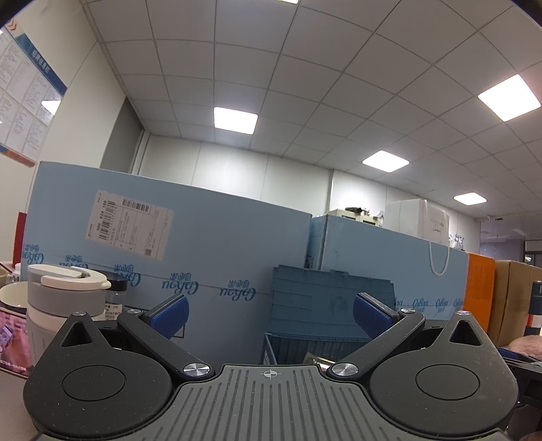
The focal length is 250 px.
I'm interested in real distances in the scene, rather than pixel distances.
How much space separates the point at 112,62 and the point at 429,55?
3.073 m

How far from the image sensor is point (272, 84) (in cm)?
228.8

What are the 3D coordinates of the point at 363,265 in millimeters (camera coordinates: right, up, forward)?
(154, -52, 405)

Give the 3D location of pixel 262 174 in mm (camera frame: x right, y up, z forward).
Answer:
(-163, 1009, 4165)

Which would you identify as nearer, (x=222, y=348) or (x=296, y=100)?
(x=222, y=348)

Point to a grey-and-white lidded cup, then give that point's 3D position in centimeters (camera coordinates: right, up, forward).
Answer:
(62,299), at (-15.7, -4.8, 13.7)

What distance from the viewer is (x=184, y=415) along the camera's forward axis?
0.145ft

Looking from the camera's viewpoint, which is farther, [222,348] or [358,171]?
[358,171]

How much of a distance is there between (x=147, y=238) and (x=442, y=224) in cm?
62.1

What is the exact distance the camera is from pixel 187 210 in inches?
13.64

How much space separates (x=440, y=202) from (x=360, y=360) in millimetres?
5849

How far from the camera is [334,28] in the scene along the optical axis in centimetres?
139.4

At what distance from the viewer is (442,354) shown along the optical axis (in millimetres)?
59

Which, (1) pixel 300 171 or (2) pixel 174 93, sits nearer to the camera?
(2) pixel 174 93

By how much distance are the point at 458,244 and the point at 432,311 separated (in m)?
5.828

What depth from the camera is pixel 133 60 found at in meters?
1.890

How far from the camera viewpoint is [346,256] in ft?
1.300

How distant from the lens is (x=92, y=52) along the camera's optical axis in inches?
58.86
